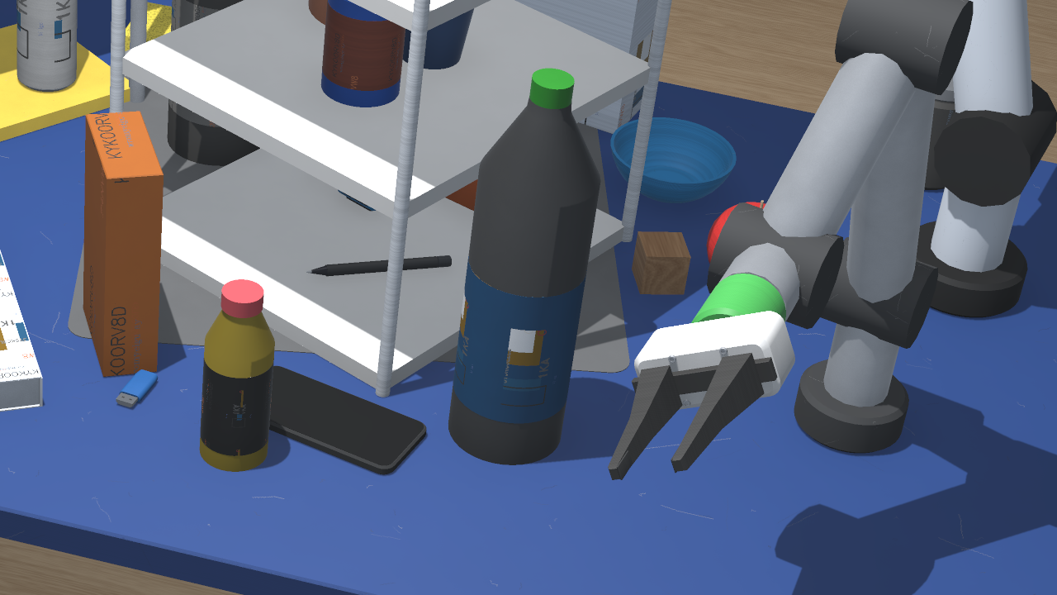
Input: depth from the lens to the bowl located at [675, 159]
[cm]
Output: Somewhere near 219 centimetres.
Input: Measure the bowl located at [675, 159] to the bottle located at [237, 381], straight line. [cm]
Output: Around 62 centimetres.
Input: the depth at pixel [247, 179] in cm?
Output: The depth is 206 centimetres.
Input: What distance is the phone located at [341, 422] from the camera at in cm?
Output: 181 centimetres.
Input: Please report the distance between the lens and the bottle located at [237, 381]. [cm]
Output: That's 171 centimetres.
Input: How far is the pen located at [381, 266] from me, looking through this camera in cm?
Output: 196 centimetres.
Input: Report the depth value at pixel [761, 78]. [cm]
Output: That's 408 centimetres.
